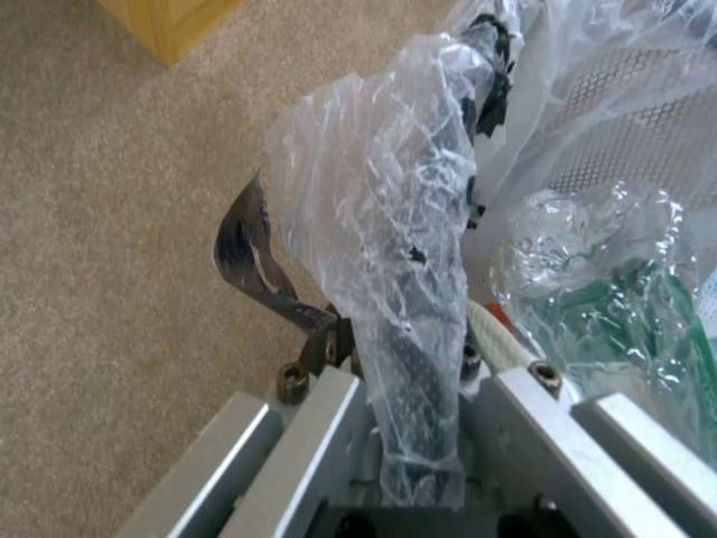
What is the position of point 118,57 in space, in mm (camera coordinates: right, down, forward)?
(-318, -214, 480)

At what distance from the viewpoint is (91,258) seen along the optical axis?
394 millimetres

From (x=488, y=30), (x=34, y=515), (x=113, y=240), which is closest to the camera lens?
(x=488, y=30)

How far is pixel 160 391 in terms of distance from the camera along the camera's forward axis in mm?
371

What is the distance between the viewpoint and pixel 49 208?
399 millimetres

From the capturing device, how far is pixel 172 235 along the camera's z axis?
1.392 ft

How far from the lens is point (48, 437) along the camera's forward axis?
1.103 ft

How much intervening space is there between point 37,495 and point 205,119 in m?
0.352

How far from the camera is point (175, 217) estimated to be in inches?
17.00

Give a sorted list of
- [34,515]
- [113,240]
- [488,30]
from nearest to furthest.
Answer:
[488,30]
[34,515]
[113,240]

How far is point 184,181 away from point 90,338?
168 mm

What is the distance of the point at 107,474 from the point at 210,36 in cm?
44.2

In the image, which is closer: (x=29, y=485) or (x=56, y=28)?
(x=29, y=485)

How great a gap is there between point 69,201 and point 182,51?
210 mm

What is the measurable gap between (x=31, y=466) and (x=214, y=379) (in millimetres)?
162

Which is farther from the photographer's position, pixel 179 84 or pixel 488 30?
pixel 179 84

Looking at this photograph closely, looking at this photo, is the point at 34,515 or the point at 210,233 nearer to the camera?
the point at 34,515

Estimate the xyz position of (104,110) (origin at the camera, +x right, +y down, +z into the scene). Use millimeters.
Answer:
(-316, -151, 451)

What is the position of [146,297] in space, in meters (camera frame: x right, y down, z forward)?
(-0.231, 0.021, 0.396)

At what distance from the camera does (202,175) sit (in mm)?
457

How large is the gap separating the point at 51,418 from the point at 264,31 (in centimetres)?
46.5

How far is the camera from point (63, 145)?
42.4cm

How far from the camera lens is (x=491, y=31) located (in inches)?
4.61
